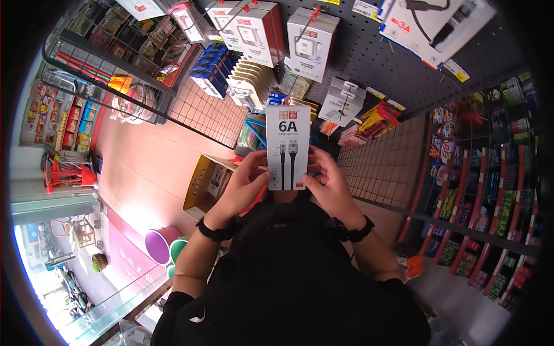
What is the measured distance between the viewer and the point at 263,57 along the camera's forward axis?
0.359 m

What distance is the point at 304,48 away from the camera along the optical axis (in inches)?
11.25

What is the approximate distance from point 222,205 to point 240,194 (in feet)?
0.137

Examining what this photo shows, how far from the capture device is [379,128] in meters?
0.519

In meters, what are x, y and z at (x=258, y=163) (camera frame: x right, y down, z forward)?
(-0.049, -0.023, 0.389)

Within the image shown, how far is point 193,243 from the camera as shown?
329 mm

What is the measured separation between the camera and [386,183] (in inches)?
19.60

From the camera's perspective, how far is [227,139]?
1.157 meters

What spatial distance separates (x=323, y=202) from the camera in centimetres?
33.1

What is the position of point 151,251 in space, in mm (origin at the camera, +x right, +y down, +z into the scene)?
(-1142, 686, 1146)

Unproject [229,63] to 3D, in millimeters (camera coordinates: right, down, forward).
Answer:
(-180, -393, 526)

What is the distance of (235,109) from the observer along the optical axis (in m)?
1.067

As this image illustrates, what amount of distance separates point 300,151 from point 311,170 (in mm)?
62

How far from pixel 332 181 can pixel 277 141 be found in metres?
0.129

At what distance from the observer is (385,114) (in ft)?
1.463
